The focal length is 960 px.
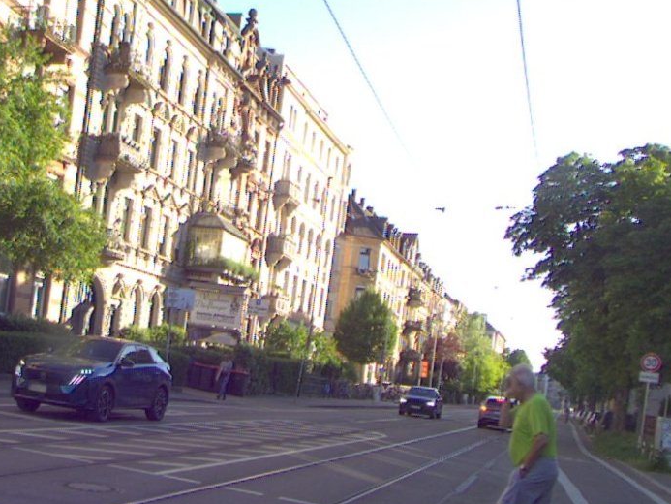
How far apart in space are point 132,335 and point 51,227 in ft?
67.8

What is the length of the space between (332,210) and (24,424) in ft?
211

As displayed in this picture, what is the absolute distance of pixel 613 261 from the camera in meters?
40.9

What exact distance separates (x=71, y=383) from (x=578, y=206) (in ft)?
102

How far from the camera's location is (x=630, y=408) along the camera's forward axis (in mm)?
41794

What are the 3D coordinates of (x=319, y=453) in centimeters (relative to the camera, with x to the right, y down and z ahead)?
(-38, 406, 1998)

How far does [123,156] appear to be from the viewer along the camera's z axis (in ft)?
131

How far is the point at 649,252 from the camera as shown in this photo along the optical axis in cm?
3506

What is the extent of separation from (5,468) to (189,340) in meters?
32.7

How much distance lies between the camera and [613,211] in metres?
42.3

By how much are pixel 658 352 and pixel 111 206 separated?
22.5 meters

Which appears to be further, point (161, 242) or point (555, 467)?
point (161, 242)

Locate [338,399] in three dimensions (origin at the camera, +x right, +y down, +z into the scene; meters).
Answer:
(0.09, 9.15, 61.81)

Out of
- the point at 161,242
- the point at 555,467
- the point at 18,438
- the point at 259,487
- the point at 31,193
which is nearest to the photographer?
the point at 555,467

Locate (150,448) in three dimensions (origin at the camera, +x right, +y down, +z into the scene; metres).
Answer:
(-3.17, 3.21, 15.91)

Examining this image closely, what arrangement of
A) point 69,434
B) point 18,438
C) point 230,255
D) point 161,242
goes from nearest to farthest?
point 18,438 < point 69,434 < point 161,242 < point 230,255

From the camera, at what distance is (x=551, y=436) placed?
7.87m

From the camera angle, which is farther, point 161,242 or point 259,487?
point 161,242

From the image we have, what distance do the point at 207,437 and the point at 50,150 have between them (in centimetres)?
1049

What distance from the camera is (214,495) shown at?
11.0m

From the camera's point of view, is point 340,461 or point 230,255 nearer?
point 340,461

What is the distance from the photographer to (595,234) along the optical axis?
44.5 m

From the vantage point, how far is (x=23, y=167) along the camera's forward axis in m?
25.6
